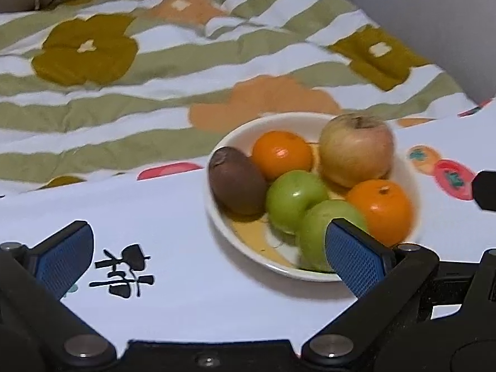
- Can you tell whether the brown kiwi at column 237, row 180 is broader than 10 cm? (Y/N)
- N
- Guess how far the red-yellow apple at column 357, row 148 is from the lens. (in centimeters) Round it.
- 35 cm
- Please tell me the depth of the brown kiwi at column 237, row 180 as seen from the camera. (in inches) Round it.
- 13 in
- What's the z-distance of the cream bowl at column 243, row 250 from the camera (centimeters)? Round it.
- 30 cm
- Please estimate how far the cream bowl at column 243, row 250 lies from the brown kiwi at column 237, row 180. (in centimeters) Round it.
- 6 cm
